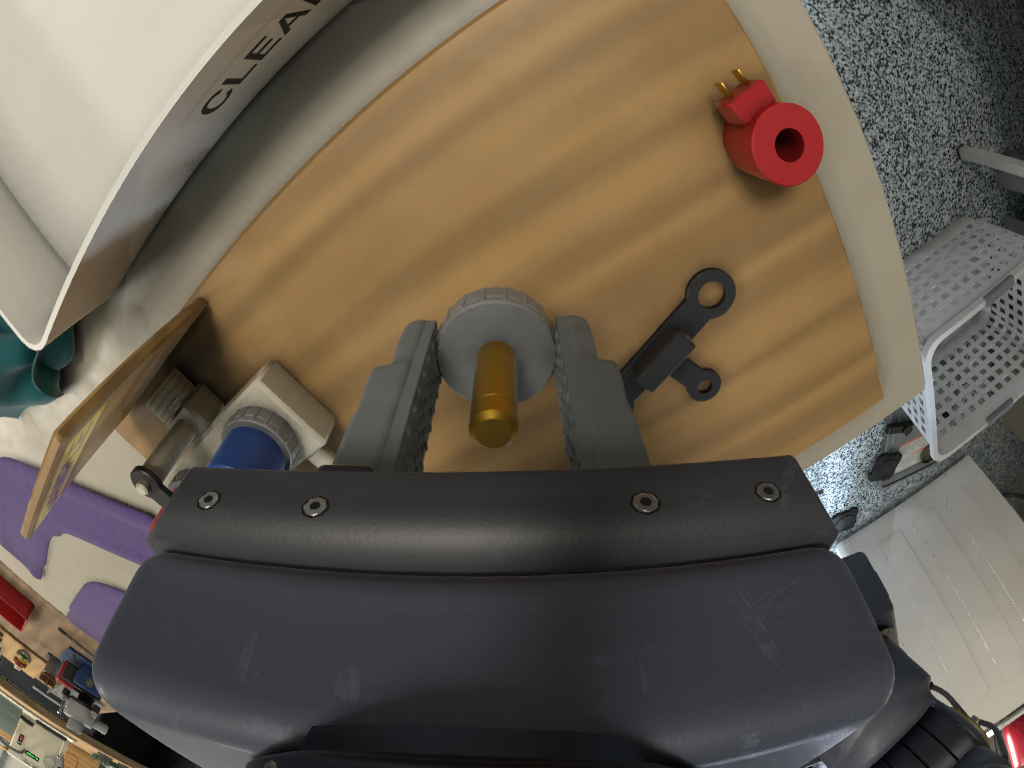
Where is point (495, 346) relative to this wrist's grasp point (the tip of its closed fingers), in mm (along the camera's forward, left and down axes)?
(-16, 0, 2)

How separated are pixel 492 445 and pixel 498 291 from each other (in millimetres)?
51

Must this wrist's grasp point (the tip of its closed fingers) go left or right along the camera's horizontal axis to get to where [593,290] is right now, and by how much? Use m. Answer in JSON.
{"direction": "right", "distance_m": 0.040}

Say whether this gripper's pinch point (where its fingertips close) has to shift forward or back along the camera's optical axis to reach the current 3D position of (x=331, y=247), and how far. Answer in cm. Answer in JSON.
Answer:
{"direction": "forward", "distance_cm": 3.2}

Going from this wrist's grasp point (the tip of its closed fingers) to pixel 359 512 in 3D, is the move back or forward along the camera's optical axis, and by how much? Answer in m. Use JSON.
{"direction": "back", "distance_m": 0.092}

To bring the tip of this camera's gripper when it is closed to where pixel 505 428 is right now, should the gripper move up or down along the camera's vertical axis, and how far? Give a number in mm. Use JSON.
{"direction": "down", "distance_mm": 24}

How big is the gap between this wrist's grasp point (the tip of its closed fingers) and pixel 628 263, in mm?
76

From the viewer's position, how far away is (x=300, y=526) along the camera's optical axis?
6.8 cm

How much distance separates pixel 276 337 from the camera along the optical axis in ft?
0.71

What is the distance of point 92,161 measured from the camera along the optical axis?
6.58 inches

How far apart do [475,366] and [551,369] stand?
2.6 centimetres

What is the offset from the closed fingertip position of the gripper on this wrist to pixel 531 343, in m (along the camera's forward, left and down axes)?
(-0.012, -0.011, 0.001)

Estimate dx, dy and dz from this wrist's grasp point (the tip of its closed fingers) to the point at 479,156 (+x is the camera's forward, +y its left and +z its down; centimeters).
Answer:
(1.4, 0.8, -7.4)

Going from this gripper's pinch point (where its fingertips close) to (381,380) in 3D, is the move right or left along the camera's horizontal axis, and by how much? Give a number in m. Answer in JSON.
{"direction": "left", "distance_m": 0.029}

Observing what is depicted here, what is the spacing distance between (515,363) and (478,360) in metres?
0.01

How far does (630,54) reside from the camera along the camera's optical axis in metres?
0.15

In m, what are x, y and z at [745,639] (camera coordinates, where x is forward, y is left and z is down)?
(0.049, -0.028, 0.030)

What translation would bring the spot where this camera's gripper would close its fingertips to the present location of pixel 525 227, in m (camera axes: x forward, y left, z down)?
(0.030, -0.010, -0.050)

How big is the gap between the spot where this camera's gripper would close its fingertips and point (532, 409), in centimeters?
8.3

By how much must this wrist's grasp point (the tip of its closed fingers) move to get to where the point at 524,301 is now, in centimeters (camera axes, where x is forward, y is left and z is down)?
(-1.5, -0.9, -1.2)
